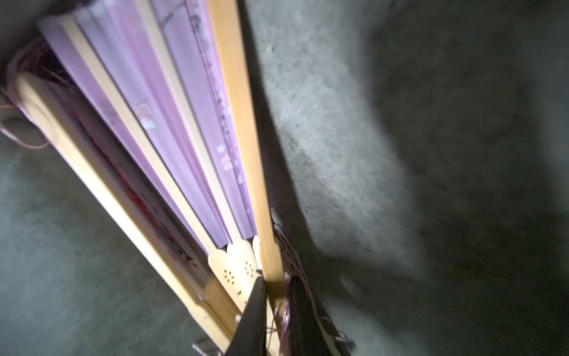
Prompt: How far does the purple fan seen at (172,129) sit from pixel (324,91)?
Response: approx. 6.9 cm

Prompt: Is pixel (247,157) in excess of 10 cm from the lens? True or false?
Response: false

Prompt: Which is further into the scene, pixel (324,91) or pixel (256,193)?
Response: pixel (256,193)

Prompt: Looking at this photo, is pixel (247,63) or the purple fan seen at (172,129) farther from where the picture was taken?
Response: the purple fan seen at (172,129)

